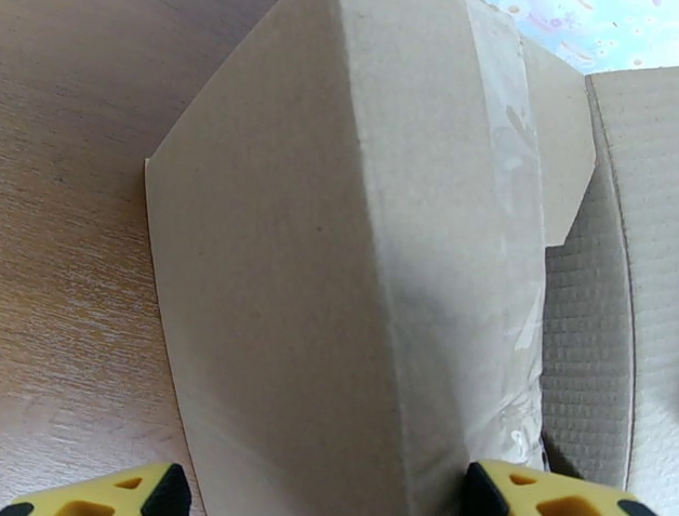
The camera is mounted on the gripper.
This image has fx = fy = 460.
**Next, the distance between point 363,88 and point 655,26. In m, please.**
Approx. 0.53 m.

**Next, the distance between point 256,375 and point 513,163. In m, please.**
Approx. 0.09 m.

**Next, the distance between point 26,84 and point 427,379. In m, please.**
Approx. 0.22 m.

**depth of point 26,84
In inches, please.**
Approx. 7 in.

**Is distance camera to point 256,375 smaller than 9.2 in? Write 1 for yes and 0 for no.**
1

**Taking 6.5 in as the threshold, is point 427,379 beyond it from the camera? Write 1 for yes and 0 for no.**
0

